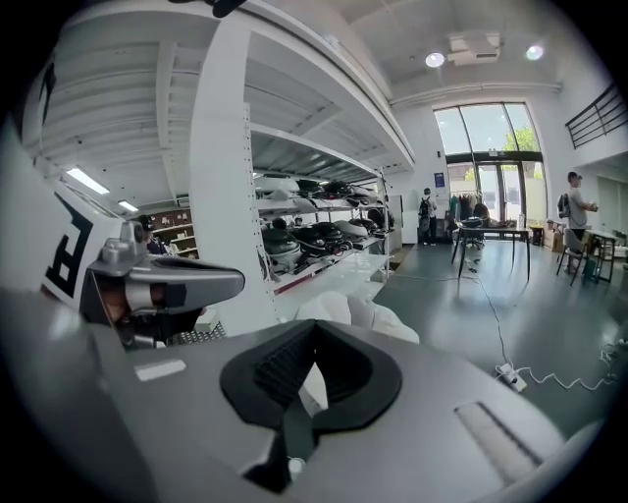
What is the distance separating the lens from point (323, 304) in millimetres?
905

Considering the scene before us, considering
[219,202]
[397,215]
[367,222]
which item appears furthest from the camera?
[397,215]

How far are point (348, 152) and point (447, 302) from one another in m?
3.584

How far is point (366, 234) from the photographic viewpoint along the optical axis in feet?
5.034

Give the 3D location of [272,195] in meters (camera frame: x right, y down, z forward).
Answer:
(-0.225, -0.262, 0.695)

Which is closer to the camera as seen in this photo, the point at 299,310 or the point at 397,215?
the point at 299,310

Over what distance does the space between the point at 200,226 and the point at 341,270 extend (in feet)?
5.522

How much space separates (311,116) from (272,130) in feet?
5.597

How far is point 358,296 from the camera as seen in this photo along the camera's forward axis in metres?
1.090

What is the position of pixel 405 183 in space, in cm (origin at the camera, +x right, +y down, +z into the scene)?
(282.0, -209.7, 410.8)

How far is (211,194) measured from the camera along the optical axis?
1.415 feet

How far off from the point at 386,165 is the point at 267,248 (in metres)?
4.956

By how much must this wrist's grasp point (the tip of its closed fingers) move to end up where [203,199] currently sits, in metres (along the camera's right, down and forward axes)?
(-0.376, -0.217, 0.307)

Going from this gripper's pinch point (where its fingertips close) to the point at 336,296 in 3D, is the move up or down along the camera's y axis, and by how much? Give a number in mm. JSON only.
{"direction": "down", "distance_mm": 281}

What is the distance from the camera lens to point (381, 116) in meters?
1.728

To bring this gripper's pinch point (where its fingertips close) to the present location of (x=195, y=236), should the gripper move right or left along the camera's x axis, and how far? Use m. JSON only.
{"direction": "left", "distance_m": 0.397}

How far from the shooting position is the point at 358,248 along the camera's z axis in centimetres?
127.7

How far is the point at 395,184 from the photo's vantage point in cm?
432.0

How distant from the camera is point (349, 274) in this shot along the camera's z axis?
1756 millimetres

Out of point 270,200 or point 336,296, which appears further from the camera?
point 336,296

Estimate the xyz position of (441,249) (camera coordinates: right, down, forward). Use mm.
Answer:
(3177, 8, 3166)

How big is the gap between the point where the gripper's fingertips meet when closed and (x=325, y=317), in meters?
0.821

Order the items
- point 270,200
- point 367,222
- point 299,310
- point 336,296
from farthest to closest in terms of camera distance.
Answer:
1. point 367,222
2. point 336,296
3. point 299,310
4. point 270,200

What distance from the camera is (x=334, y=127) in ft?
6.839

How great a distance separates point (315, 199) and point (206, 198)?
619 millimetres

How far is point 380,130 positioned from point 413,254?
2.756m

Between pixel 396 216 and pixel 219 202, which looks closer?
pixel 219 202
